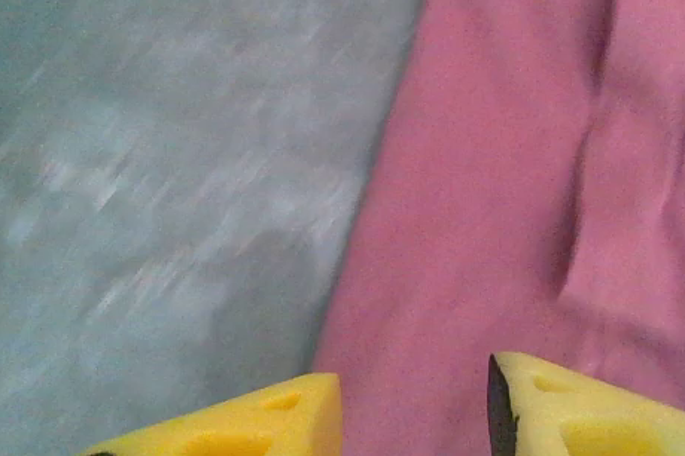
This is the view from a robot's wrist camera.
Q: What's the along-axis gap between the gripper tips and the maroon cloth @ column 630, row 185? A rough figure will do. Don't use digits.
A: Thirteen centimetres
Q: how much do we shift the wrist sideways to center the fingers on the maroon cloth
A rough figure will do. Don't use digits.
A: Eight centimetres to the right
